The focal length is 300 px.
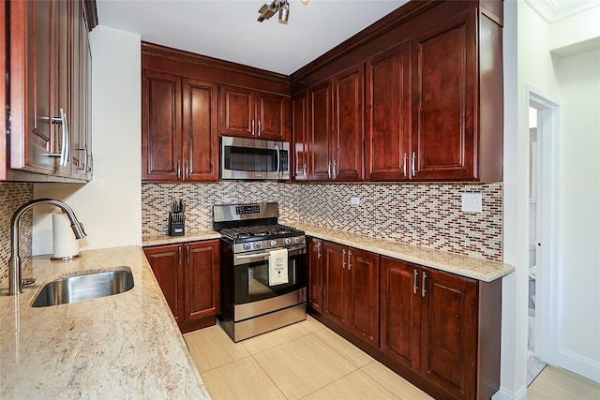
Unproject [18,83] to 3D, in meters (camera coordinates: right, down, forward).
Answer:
(-0.54, -0.22, 0.58)

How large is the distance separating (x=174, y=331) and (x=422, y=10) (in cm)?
240

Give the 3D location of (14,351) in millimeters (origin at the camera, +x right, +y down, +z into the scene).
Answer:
(-856, 455, 912)

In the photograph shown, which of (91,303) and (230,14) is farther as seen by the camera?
(230,14)

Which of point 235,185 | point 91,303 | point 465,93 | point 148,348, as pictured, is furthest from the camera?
point 235,185

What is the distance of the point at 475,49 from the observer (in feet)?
5.97

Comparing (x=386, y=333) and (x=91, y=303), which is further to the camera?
(x=386, y=333)

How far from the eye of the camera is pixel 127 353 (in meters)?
0.91

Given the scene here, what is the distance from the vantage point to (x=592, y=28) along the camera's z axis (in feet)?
6.79

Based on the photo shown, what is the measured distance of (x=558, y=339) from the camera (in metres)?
2.38

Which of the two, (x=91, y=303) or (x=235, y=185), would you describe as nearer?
(x=91, y=303)

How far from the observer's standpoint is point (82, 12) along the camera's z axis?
1616 mm

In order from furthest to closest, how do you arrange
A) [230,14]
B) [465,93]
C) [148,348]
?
[230,14] → [465,93] → [148,348]

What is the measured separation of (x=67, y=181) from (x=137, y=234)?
1362mm

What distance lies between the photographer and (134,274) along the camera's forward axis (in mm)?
1716

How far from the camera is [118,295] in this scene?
4.63 ft

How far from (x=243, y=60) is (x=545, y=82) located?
257 centimetres

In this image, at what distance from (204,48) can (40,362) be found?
270cm

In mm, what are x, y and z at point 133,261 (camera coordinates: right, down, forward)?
(-1093, 406, 1996)

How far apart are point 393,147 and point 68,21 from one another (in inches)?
78.4

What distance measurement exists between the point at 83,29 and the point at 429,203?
2.54m

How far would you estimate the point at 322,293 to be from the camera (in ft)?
9.82

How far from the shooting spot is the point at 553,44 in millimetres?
2238
